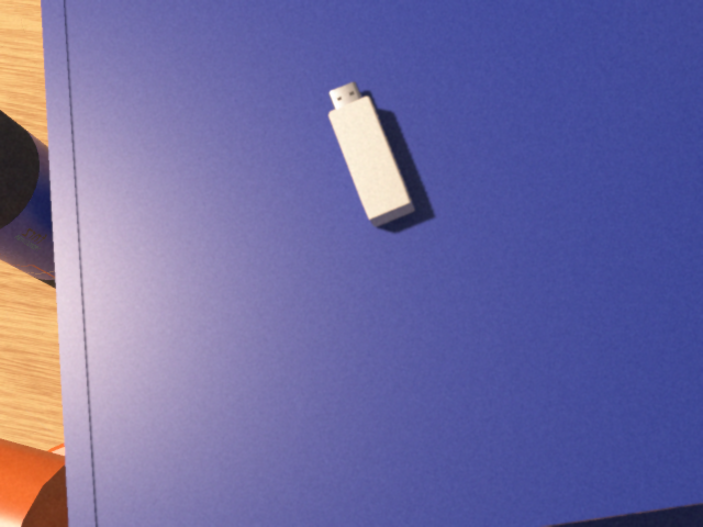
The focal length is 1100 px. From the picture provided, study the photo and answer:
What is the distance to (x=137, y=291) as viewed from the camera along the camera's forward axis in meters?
0.302

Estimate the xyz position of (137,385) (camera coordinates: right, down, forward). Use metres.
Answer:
(-0.057, 0.033, 0.294)

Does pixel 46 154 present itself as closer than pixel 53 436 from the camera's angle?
Yes

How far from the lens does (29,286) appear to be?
2.936 feet

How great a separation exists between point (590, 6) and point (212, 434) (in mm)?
153

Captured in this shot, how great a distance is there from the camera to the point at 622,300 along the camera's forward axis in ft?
0.897

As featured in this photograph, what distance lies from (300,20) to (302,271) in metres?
0.075

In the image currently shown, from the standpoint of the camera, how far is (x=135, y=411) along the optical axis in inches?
11.51

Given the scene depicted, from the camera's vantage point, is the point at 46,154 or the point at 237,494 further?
the point at 46,154

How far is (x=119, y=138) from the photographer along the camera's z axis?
0.316 m

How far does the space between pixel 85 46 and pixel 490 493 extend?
17.6 cm

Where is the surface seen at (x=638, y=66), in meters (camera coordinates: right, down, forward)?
(0.076, -0.052, 0.289)

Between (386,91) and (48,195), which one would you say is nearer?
(386,91)

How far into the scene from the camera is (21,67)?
0.954 m

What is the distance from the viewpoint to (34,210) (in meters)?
0.747

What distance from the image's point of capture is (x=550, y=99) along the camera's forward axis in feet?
0.957

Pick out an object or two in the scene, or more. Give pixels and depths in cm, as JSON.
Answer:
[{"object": "plug", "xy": [368, 156], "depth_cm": 29.0}]

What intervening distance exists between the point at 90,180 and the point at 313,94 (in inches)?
2.71
